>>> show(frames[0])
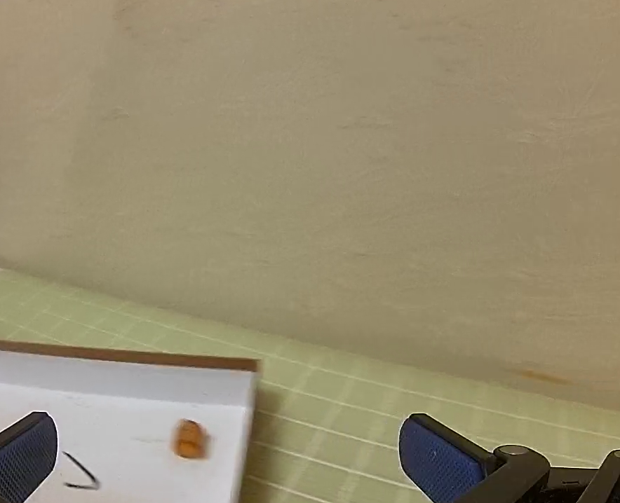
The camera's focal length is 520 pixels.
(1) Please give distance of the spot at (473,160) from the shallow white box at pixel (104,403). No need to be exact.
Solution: The distance is about 0.36 metres.
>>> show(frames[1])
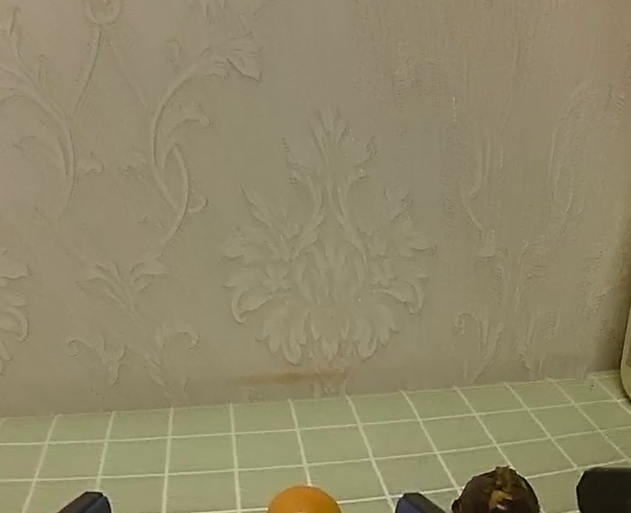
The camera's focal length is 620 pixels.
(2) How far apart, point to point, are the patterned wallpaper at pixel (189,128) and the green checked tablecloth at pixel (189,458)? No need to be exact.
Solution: 0.20 metres
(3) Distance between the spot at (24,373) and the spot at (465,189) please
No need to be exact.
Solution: About 0.32 metres.
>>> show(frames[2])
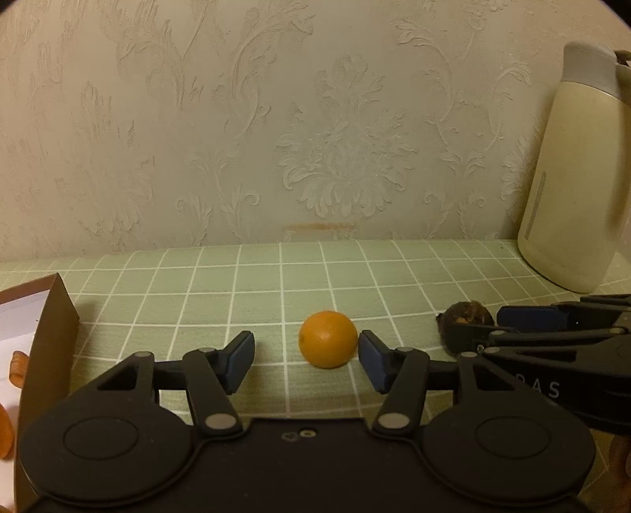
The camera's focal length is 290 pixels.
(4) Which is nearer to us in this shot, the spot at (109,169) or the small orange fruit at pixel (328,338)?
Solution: That would be the small orange fruit at pixel (328,338).
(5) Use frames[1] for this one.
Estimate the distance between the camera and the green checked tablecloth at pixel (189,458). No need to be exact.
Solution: Roughly 0.32 metres.
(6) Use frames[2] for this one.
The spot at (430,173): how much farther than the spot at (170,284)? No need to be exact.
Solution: Around 0.06 metres, I think.
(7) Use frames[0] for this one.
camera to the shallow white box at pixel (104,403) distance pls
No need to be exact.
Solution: Looks like 0.39 metres.
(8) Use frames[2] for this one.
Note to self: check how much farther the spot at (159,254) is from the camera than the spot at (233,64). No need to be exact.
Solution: 0.05 metres farther.
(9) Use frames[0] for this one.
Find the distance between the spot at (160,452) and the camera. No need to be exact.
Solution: Roughly 0.35 metres from the viewpoint.
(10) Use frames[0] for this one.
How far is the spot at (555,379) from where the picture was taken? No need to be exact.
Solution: I'd estimate 0.44 metres.
